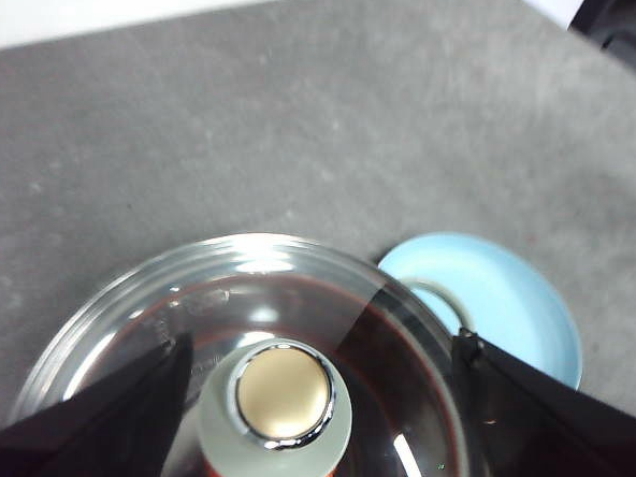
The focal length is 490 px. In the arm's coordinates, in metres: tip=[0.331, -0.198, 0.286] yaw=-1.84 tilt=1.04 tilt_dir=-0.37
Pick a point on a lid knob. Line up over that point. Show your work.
Lid knob: at (282, 403)
Where the gripper would land: (293, 438)
Gap right in the image ≈ -0.006 m
Gap up in the image ≈ 0.013 m
Image right, in the arm's axes = (cos(yaw), sin(yaw)) = (cos(-1.84), sin(-1.84)) = (-0.266, -0.964)
Image up, in the arm's axes = (-sin(yaw), cos(yaw)) = (0.964, -0.266)
Move = gap right × image right + gap up × image up = -0.006 × (-0.266, -0.964) + 0.013 × (0.964, -0.266) = (0.014, 0.002) m
Goal = tip + move = (0.331, -0.198) + (0.014, 0.002) = (0.345, -0.196) m
Length of the move = √(0.014² + 0.002²) = 0.014 m
Lined up to begin with (within 0.02 m)? 0.014 < 0.02, so yes
